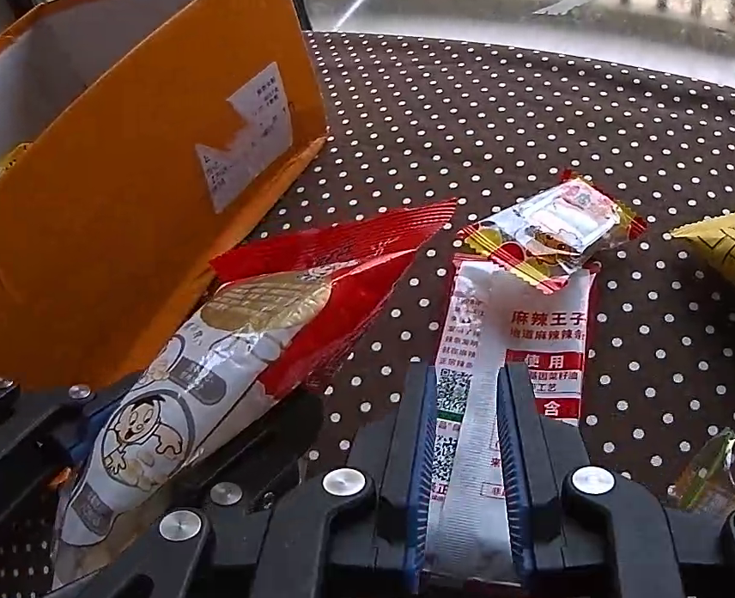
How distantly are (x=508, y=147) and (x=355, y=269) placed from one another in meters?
0.17

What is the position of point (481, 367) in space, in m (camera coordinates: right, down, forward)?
(0.040, 0.025, 0.185)

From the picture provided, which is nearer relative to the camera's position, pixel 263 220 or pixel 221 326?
pixel 221 326

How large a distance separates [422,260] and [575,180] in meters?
0.08

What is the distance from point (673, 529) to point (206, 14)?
223mm

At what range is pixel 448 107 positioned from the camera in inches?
11.55

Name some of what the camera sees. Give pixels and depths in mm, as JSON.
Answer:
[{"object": "polka-dot desk", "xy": [552, 137], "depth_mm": 258}, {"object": "white spicy-strip packet", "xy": [510, 335], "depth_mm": 191}]

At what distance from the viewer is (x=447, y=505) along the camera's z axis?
0.518ft

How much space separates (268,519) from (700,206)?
0.738ft

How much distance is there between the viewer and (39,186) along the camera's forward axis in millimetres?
151

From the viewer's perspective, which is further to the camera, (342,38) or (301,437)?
(342,38)

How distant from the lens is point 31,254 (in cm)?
15.6

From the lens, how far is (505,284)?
0.21 m

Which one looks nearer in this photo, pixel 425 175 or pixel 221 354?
pixel 221 354

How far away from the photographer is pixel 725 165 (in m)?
0.21

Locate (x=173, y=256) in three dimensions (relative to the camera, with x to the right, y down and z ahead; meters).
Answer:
(-0.086, -0.017, 0.223)

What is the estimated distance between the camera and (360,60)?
1.154ft

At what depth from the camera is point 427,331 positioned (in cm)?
21.2
